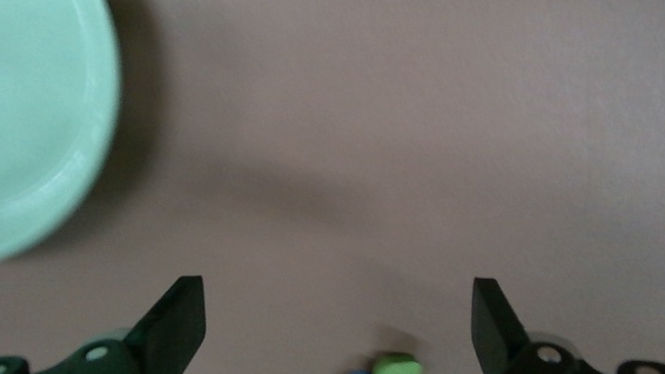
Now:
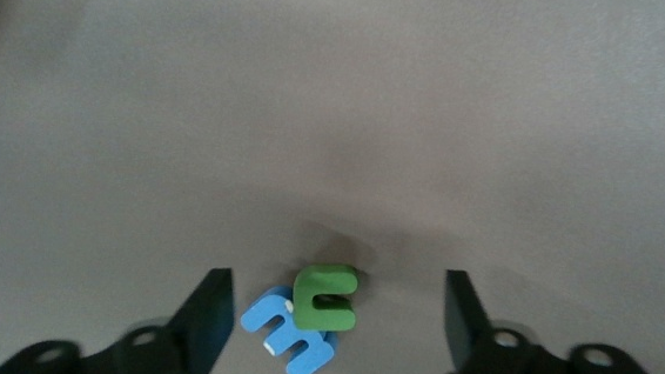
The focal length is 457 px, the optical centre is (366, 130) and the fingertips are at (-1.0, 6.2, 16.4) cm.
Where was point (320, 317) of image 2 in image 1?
out of view
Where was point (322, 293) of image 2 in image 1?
out of view
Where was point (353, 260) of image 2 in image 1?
[414, 350]
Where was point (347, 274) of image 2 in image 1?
[413, 362]
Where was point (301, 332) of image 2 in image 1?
out of view
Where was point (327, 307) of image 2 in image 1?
out of view
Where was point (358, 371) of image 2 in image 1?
out of view
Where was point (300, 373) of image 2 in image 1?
out of view
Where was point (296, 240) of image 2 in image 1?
[373, 338]
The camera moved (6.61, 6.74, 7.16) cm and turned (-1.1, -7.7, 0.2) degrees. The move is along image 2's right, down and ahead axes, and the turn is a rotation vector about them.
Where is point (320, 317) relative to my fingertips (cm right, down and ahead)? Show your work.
Same point in image 1: out of view, so can't triangulate
Depth ≈ 17.1 cm
Right of the camera = (x − centre x) × depth / focal length = (320 − 366) × 17.1 / 457 = -1.7 cm
Down from the camera = (y − centre y) × depth / focal length = (317 − 130) × 17.1 / 457 = 7.0 cm
Offset = (right, down, depth) − fingertips = (-1.7, 7.0, 17.1) − (-1.0, 6.2, 16.4) = (-0.7, 0.8, 0.7) cm
If I closed now, would that point be between the fingertips? maybe
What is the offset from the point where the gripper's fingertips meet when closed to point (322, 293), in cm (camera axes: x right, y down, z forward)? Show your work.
Same point in image 1: out of view, so can't triangulate
Depth ≈ 17.3 cm
Right of the camera = (x − centre x) × depth / focal length = (322 − 366) × 17.3 / 457 = -1.7 cm
Down from the camera = (y − centre y) × depth / focal length = (293 − 130) × 17.3 / 457 = 6.2 cm
Offset = (right, down, depth) − fingertips = (-1.7, 6.2, 17.3) − (-1.0, 6.2, 16.4) = (-0.7, 0.0, 0.9) cm
If I closed now, would that point be between the fingertips? maybe
